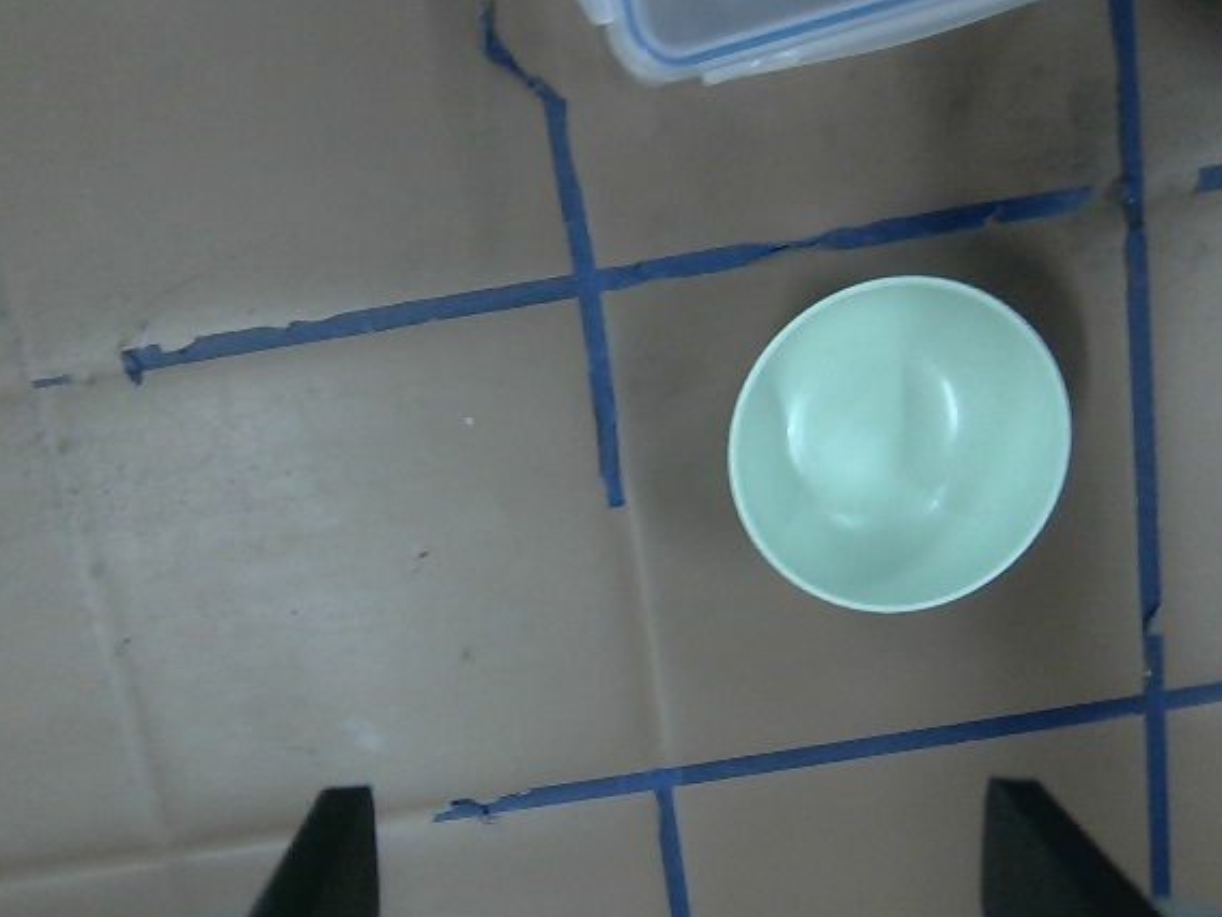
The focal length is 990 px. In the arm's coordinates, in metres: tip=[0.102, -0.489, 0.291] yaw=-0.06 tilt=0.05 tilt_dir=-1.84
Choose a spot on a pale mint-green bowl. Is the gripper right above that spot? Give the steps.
Pale mint-green bowl: pixel (900, 429)
Where the gripper would land: (636, 480)
Gap right in the picture: about 0.119 m
Gap up in the picture: about 0.021 m
Picture right, in the arm's axes = (cos(yaw), sin(yaw)) = (cos(-0.06), sin(-0.06)) = (0.998, -0.060)
Picture up, in the arm's axes = (-sin(yaw), cos(yaw)) = (0.060, 0.998)
Move = gap right * picture right + gap up * picture up = 0.119 * (0.998, -0.060) + 0.021 * (0.060, 0.998) = (0.120, 0.014) m
New position = tip + move = (0.102, -0.489) + (0.120, 0.014) = (0.222, -0.475) m
Length of the move = sqrt(0.120^2 + 0.014^2) = 0.121 m
Lined up (within 0.02 m)? 0.121 >= 0.02, so no
